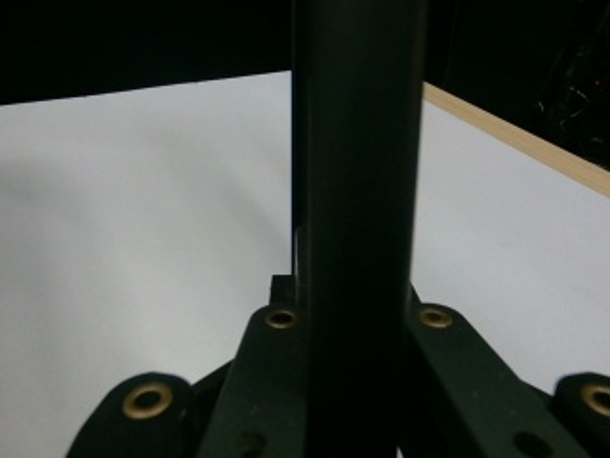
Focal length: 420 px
Tell me by how much the point at (x=92, y=395) is farther from the camera than the dark slab near (x=359, y=191). Report lengths in millimeters. Format: JSON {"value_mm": 145}
Could you estimate how far the point at (x=492, y=86) is from the camera, in millimeters? Format: JSON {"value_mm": 1522}
So how far away from us is the point at (x=544, y=126) in this picture, in millimeters? Format: JSON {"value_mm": 1726}
